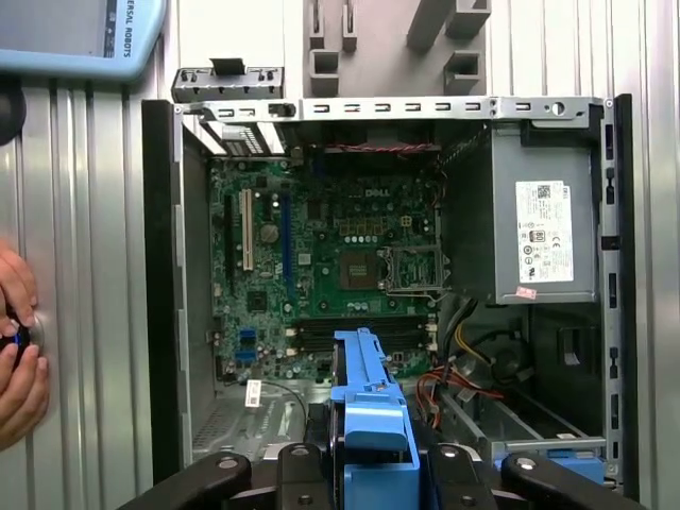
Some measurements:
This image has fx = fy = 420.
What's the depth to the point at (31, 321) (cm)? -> 44.8 centimetres
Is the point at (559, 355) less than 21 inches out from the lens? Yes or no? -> yes
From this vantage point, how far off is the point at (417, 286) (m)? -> 0.447 metres
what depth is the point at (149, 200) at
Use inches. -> 11.7 inches
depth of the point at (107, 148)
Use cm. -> 46.6 centimetres
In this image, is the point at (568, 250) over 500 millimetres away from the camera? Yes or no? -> no
